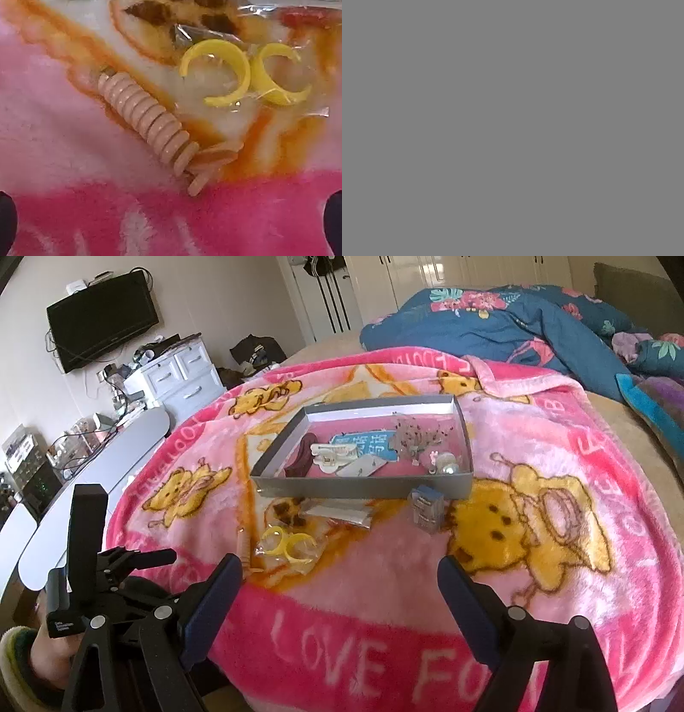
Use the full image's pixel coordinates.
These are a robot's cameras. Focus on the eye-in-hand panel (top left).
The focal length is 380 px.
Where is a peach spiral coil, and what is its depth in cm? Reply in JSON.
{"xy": [152, 126], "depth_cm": 17.7}
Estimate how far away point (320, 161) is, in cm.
18.2
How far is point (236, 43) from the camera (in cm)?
20.8
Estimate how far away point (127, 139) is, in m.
0.183
